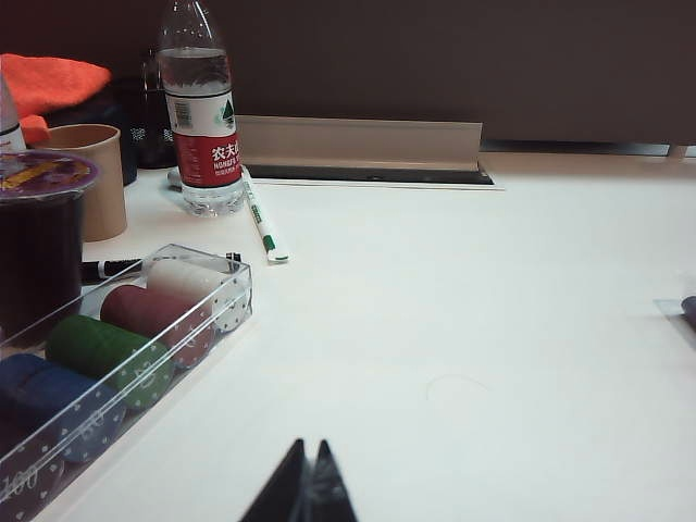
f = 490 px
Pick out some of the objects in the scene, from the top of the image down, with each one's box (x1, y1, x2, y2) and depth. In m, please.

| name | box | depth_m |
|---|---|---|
| plastic water bottle | [158, 0, 243, 216] | 0.439 |
| orange cloth | [0, 53, 111, 144] | 0.515 |
| plastic water bottle | [0, 75, 26, 152] | 0.337 |
| brown paper cup | [33, 124, 127, 241] | 0.457 |
| dark purple cup | [0, 150, 98, 346] | 0.286 |
| white green marker | [243, 166, 289, 263] | 0.451 |
| clear plastic box | [0, 245, 252, 522] | 0.260 |
| black marker | [82, 252, 241, 285] | 0.399 |
| red poker chip | [100, 285, 214, 369] | 0.312 |
| green poker chip | [46, 315, 174, 410] | 0.282 |
| blue poker chip | [0, 353, 125, 463] | 0.251 |

